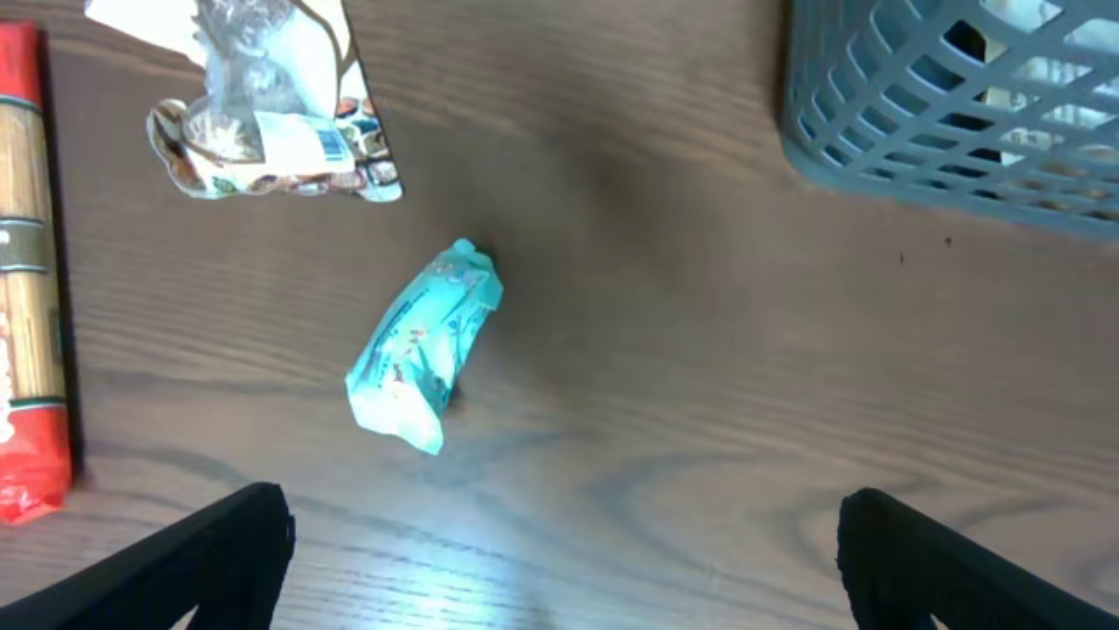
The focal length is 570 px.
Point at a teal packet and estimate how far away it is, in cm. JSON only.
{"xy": [406, 370], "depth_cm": 29.0}
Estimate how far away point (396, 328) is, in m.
0.295
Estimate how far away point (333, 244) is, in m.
0.353
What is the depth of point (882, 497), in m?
0.086
